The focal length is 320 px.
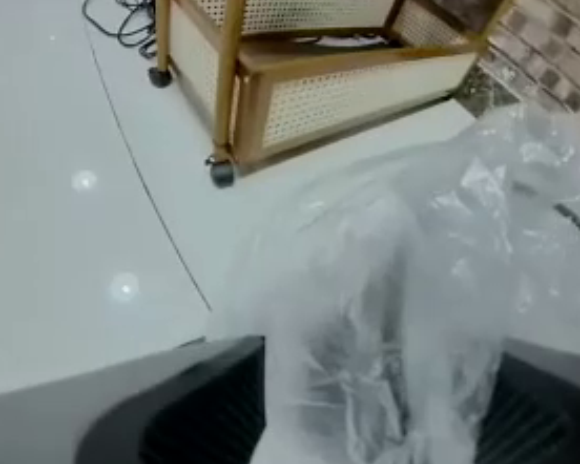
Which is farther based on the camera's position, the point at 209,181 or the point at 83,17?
the point at 83,17

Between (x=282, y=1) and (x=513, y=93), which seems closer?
(x=282, y=1)

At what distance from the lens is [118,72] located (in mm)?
526

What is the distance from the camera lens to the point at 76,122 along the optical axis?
1.491 feet

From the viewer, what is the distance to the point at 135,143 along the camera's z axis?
0.459 metres

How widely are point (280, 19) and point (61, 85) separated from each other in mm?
433

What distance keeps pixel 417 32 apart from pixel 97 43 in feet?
2.511

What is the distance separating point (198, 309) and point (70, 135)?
33.5 cm

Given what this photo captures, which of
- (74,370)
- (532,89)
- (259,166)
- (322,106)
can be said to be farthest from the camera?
(532,89)

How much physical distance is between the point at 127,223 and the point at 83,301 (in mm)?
108

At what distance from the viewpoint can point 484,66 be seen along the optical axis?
25.16 inches

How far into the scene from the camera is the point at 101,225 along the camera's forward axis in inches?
15.29

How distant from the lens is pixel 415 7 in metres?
0.660

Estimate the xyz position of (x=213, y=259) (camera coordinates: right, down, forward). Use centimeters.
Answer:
(-9.5, 3.4, 39.9)

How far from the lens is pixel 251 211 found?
0.445 metres

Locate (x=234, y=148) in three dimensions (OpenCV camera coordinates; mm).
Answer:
(-73, -106, 401)

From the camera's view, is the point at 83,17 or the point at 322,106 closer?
the point at 322,106

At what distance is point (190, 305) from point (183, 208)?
13.0cm

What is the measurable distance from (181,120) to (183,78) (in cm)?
6.8

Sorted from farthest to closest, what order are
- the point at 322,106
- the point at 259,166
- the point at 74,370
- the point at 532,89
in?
the point at 532,89
the point at 259,166
the point at 322,106
the point at 74,370

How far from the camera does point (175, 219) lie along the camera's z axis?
1.359 feet

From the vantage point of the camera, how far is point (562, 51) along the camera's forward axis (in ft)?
1.561

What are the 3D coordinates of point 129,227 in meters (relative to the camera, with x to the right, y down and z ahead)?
(-0.204, -0.002, 0.396)
